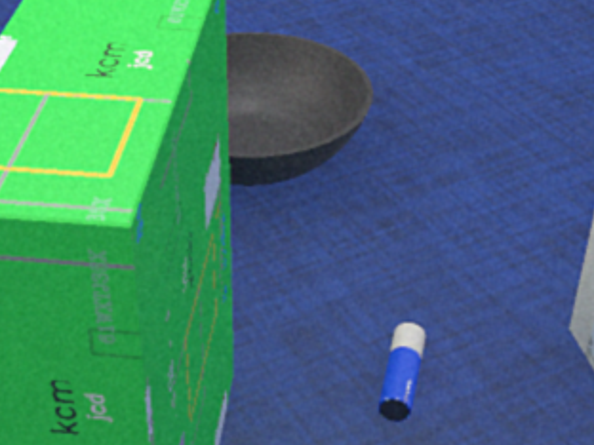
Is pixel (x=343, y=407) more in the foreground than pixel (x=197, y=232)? no
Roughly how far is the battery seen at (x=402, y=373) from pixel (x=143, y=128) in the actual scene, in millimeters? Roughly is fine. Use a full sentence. The actual distance between the battery seen at (x=402, y=373) and pixel (x=143, y=128) is close to 226 millimetres.
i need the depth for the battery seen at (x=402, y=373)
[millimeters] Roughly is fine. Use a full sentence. The distance between the lens and the battery seen at (x=402, y=373) is 503 millimetres.
